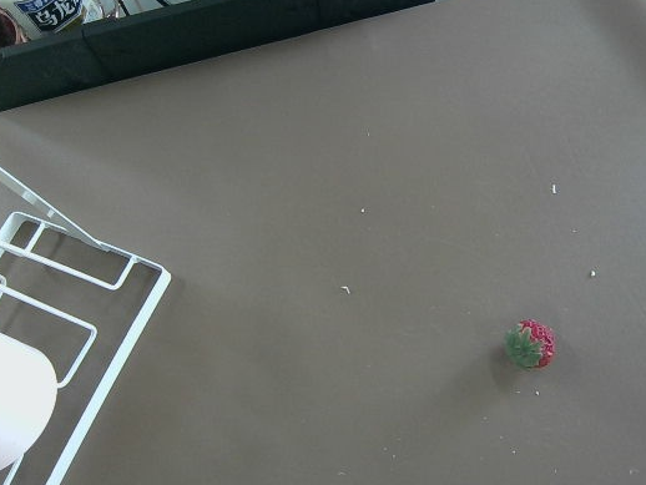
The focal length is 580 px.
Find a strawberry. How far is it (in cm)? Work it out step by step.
Pixel: (531, 344)
Edge pixels: (530, 319), (530, 368)
Apparent size = 368 − 319 = 49 px
Real size ≈ 3.1 cm
Distance = focal length × real size ÷ apparent size = 580 × 3.1 ÷ 49 = 36.7 cm
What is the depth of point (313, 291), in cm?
41.8
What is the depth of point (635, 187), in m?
0.44
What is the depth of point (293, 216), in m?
0.44
